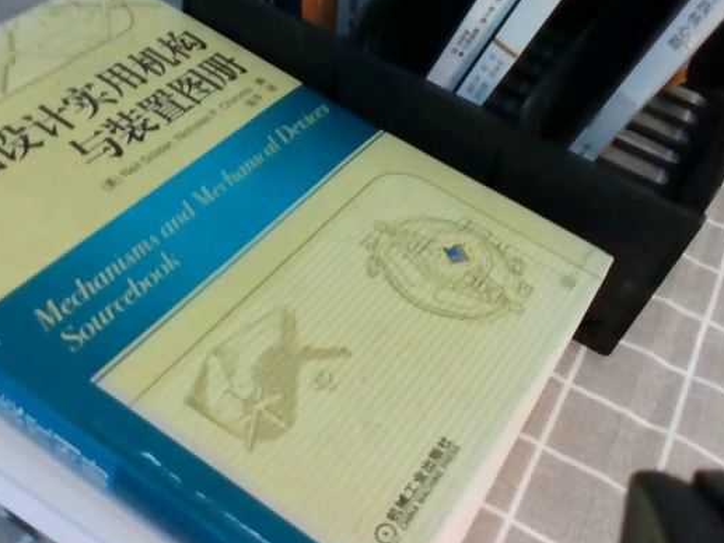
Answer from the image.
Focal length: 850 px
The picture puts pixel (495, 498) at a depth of 33.8 centimeters.
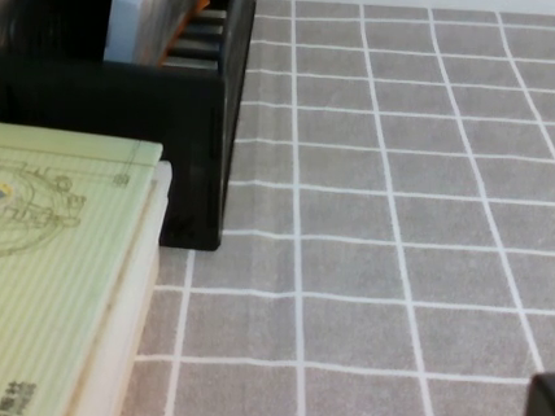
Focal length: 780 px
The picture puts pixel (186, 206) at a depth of 34.4 centimeters.
